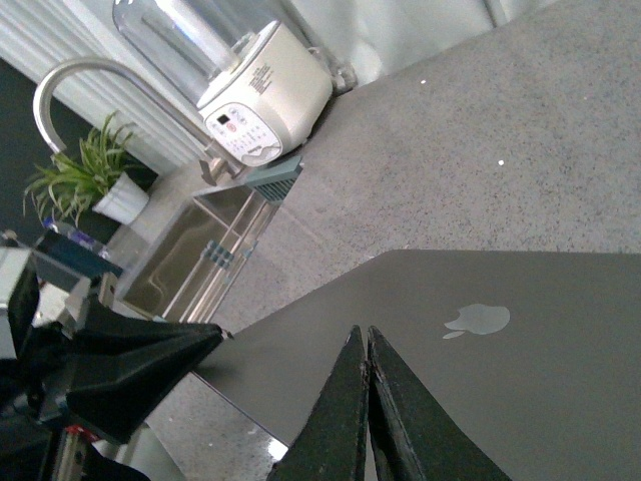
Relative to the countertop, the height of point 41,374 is 20.3 cm.
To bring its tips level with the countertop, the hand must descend 18.5 cm.
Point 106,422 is 16.6 cm above the countertop.
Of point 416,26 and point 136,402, point 136,402 is higher.
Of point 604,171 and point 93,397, point 93,397 is higher.
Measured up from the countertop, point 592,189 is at 0.0 cm.
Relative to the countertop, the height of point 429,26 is 4.7 cm.
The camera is 25.4 cm above the countertop.
